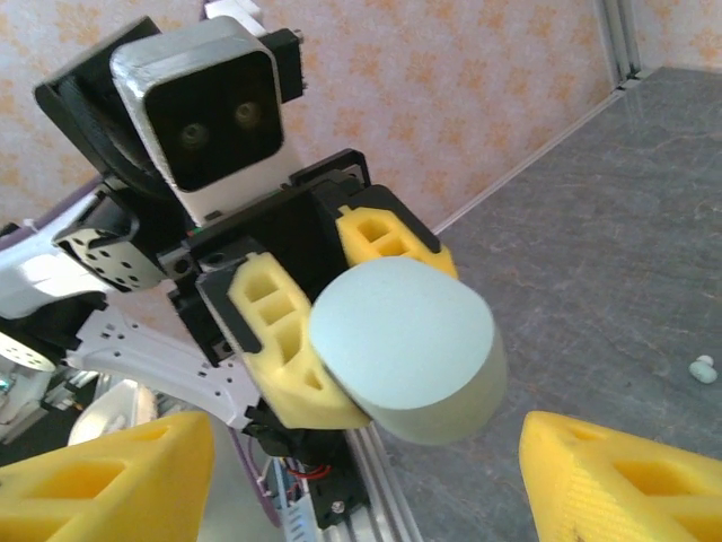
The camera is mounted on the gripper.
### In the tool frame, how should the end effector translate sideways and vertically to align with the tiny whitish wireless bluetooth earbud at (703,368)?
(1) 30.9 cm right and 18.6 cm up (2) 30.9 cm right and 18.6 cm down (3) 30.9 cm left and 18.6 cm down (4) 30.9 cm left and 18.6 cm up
2

